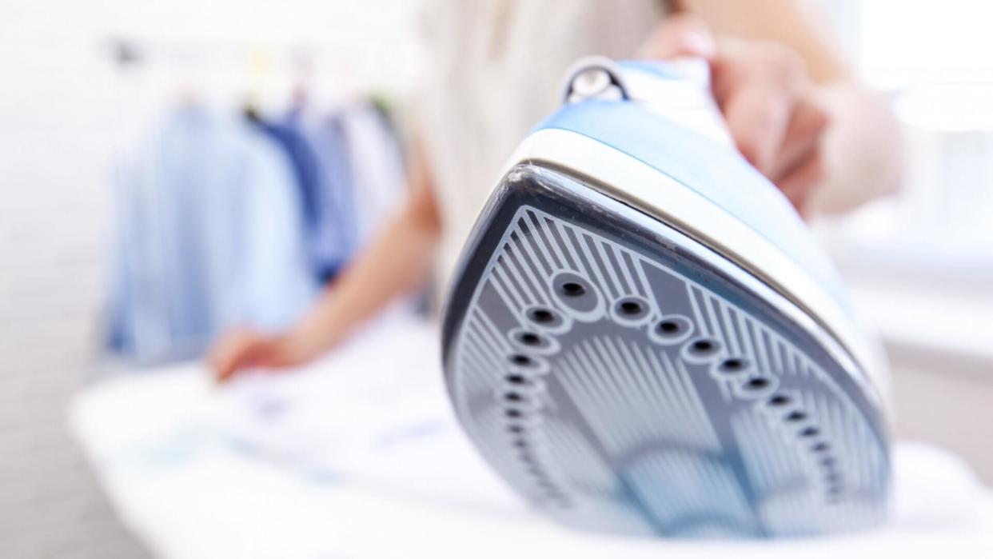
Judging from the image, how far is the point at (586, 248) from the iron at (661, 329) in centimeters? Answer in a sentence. A straight line from the point at (586, 248) to the iron at (661, 329) would be 4.7 centimeters long.
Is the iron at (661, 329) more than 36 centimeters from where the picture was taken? Nope
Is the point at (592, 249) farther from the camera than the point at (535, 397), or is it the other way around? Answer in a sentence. In terms of distance to the camera, between the point at (592, 249) and the point at (535, 397) the larger belongs to the point at (535, 397).
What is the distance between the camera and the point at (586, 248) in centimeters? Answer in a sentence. The camera is separated from the point at (586, 248) by 24.0 centimeters.
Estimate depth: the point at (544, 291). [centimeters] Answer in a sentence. The point at (544, 291) has a depth from the camera of 25.7 centimeters.
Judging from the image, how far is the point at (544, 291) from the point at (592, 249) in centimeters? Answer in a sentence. The point at (544, 291) and the point at (592, 249) sit about 2.5 centimeters from each other.
